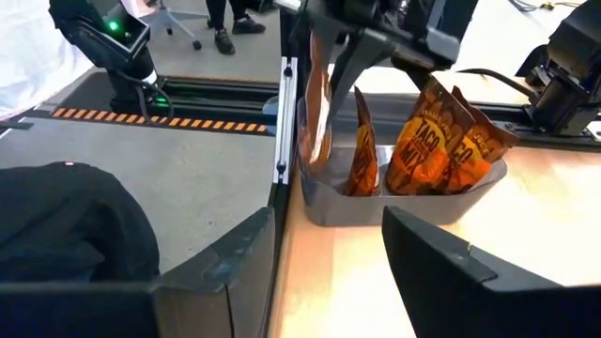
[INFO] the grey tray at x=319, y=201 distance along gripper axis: 17 cm
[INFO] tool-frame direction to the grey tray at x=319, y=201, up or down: down
